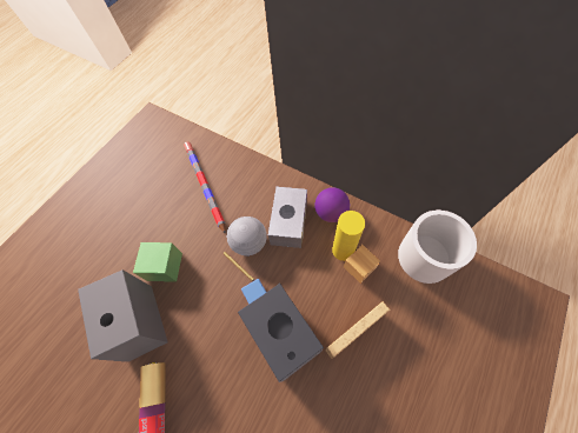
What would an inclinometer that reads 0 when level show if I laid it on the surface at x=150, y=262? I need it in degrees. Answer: 0 deg
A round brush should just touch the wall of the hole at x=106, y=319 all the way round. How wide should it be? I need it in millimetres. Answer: 12 millimetres
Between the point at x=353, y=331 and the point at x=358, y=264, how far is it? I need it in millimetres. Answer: 67 millimetres
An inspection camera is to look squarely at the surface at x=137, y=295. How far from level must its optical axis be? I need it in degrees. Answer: 0 deg
